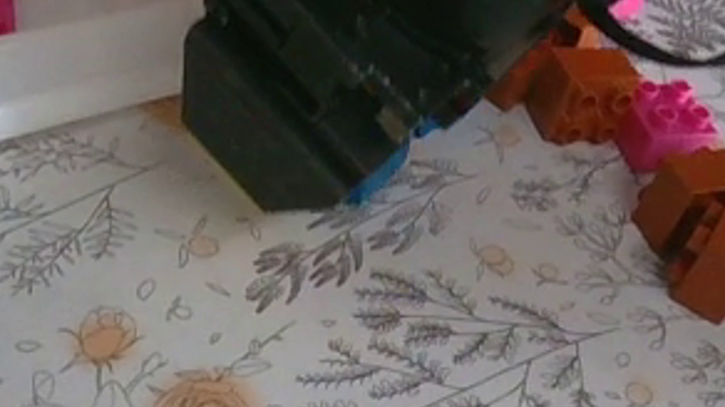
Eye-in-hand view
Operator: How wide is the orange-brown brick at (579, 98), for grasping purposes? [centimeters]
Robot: ~4.1 centimeters.
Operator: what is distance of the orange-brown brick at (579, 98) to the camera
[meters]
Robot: ~0.365 meters.
